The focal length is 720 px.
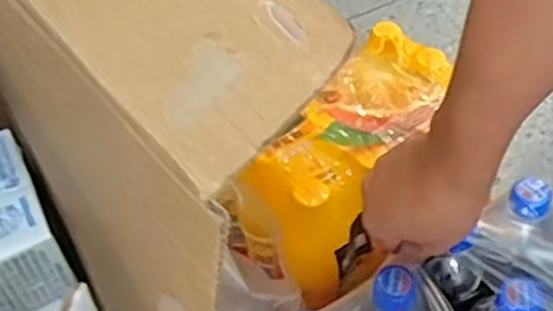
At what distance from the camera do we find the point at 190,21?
20.3cm

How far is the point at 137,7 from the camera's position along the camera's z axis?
0.21m

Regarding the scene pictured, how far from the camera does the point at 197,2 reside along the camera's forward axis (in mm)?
206

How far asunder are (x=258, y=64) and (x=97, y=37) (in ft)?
0.17

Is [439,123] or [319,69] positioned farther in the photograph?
[439,123]

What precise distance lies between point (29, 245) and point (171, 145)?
0.13 metres

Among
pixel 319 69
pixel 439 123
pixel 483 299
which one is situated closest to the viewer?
pixel 319 69

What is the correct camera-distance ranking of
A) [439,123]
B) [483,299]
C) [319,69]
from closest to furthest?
1. [319,69]
2. [439,123]
3. [483,299]

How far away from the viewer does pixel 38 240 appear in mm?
287

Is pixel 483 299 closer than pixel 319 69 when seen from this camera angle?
No

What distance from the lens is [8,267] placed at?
288 millimetres

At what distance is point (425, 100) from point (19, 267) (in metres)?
0.43

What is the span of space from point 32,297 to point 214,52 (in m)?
0.16

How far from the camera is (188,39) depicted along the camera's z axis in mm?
201

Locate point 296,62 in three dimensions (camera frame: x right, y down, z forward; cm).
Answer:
(0.6, -2.4, 18.7)

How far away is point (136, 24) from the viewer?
0.688ft

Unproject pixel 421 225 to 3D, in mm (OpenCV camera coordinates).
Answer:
(92, 43, 455)

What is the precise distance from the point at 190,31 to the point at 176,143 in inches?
1.40

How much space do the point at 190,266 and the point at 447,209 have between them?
0.27m

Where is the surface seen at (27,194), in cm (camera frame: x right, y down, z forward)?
(-9.8, 1.5, 30.0)

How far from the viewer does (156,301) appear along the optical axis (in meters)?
0.24

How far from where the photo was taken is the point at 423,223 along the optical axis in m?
0.45
